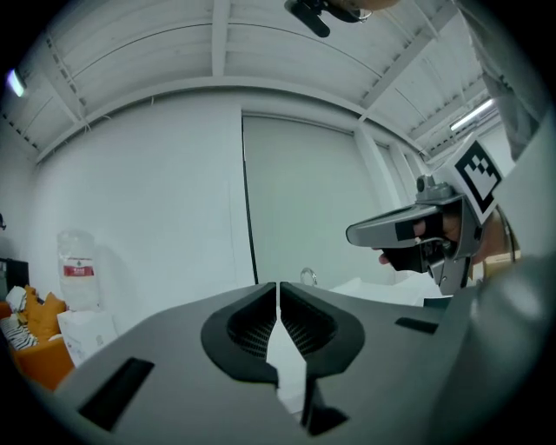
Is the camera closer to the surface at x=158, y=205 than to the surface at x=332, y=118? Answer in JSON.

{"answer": true}

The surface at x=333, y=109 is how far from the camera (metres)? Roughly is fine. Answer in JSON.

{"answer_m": 1.30}

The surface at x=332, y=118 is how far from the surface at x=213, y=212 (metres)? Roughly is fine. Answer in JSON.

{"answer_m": 1.73}

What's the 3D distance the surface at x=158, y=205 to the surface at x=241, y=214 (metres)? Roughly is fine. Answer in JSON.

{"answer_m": 0.52}

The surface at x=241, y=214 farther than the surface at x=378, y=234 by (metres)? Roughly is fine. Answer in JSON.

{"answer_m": 0.62}

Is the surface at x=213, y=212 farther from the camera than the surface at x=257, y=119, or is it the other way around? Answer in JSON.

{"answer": "surface at x=257, y=119"}

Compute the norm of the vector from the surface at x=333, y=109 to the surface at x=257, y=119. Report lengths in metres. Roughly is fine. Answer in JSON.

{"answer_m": 1.00}

